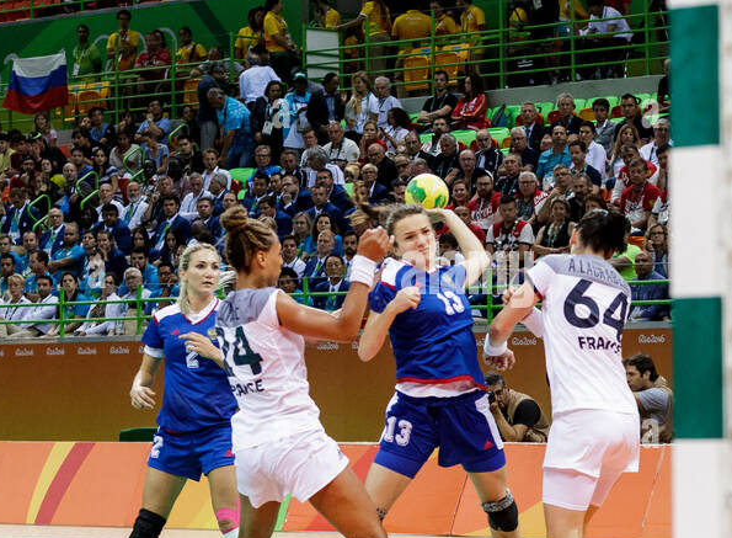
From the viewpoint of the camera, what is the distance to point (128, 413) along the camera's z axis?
918 inches

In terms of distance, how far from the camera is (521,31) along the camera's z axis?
25554 mm

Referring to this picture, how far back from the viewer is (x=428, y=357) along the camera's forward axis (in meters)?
9.73

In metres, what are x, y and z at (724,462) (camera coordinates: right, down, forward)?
(0.90, 0.49, 4.33)

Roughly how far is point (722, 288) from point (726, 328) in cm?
10

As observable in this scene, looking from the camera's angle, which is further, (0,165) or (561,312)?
(0,165)

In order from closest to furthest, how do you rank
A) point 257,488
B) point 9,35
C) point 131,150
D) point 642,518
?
point 257,488 < point 642,518 < point 131,150 < point 9,35

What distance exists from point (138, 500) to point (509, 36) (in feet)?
36.8

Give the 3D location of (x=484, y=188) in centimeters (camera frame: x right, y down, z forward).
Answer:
(142, -96, 2097)

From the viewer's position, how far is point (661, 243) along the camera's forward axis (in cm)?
1870

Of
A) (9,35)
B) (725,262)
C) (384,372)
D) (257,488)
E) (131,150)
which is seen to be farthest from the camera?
(9,35)

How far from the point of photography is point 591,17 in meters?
25.3

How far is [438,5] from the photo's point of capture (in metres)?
27.8

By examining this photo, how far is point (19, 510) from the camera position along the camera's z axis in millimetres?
19485

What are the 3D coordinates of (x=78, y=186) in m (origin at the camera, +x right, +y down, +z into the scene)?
(-4.29, -1.22, 26.34)

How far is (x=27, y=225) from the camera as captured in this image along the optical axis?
2647cm

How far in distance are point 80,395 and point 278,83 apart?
217 inches

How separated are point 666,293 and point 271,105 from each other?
867 centimetres

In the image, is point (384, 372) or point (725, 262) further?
point (384, 372)

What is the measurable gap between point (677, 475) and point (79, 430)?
797 inches

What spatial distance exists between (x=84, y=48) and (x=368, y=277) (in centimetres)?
2308

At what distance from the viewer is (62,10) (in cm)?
3276

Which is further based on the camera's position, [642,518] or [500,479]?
[642,518]
